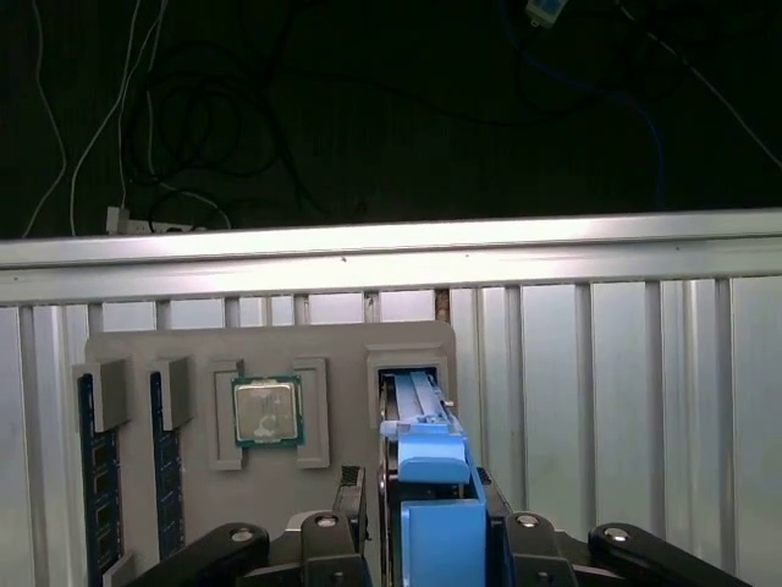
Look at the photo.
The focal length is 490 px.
**Question:** How far into the scene is the disk, counting from the camera (mm)?
**Answer:** 150

**Question:** What's the as-the-crow-flies distance from the grey holder tray at (403, 343) to the slatted metal table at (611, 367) (mm)?
**Answer:** 121

**Question:** In the real world, how wide is the processor chip (mm)?
**Answer:** 36

**Question:** Estimate the true distance between the processor chip at (266, 411) and the disk at (419, 422). In mm, please.
**Answer:** 133

